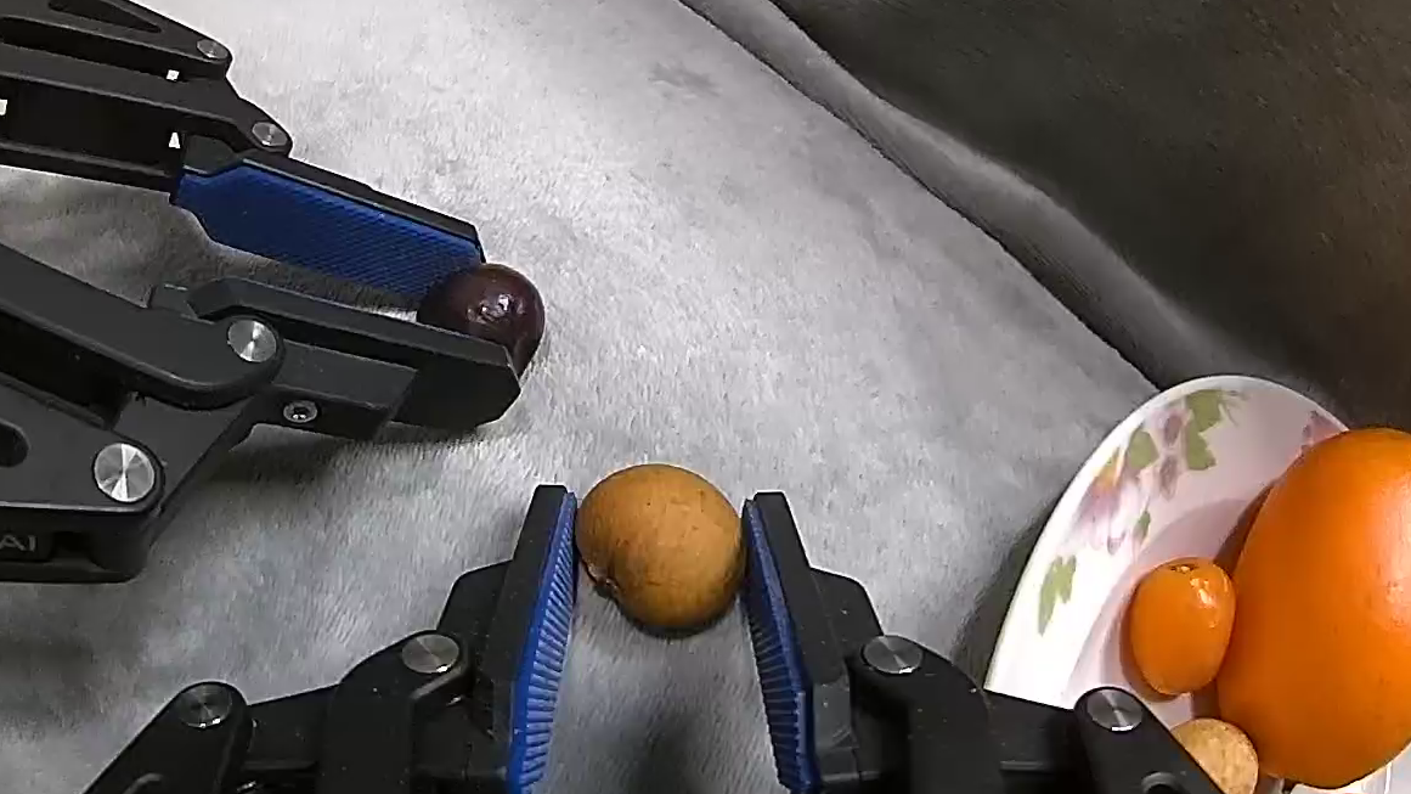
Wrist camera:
Determine whether the brown fruit is narrower than 0.01 metres. (yes/no)
No.
Estimate the camera's range to the plate. Answer in a sentence.
Relative to the camera, the plate sits at a depth of 0.115 metres.
how far away is the plate at column 1117, row 501 from the brown fruit at column 661, row 562
Answer in a sentence.
The real-world distance between the brown fruit and the plate is approximately 0.084 metres.
the depth at the brown fruit? Answer in a sentence.
The brown fruit sits 0.106 metres from the camera.
